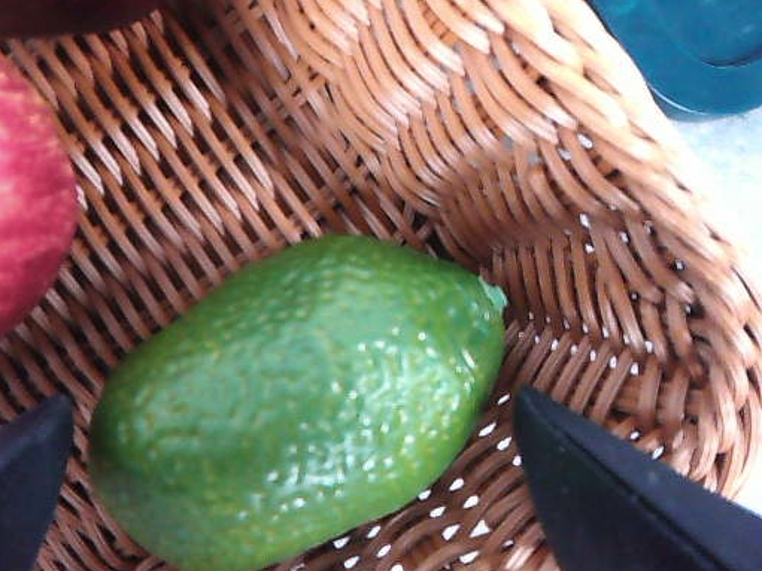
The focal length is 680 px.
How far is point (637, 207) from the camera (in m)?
0.12
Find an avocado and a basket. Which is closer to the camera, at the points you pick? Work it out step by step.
Avocado: pixel (300, 397), depth ≈ 11.5 cm
Basket: pixel (404, 84), depth ≈ 13.8 cm
Depths: 11.5 < 13.8
Closer to the camera: avocado
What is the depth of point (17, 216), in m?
0.12
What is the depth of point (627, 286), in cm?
12.6
